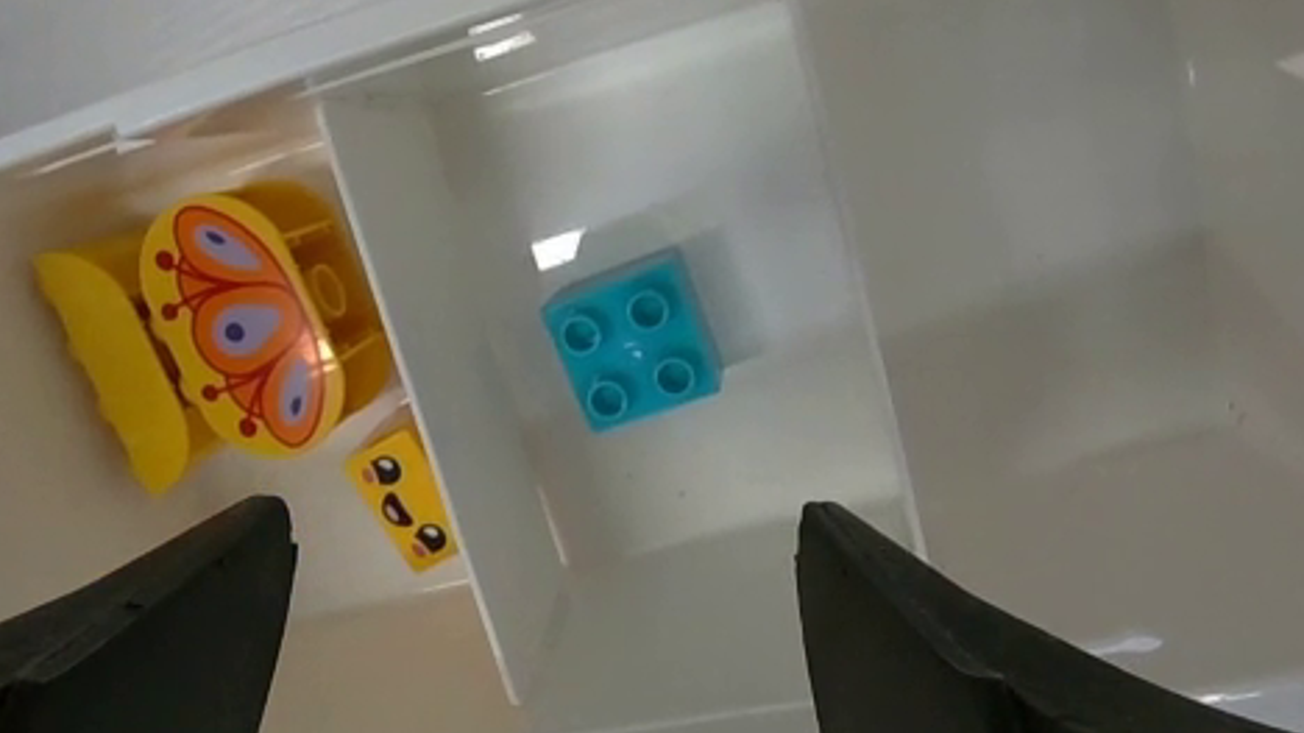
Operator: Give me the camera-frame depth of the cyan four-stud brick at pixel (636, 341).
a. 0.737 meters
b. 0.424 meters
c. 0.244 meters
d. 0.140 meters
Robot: c
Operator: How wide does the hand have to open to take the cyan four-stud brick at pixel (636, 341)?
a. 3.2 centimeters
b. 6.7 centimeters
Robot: a
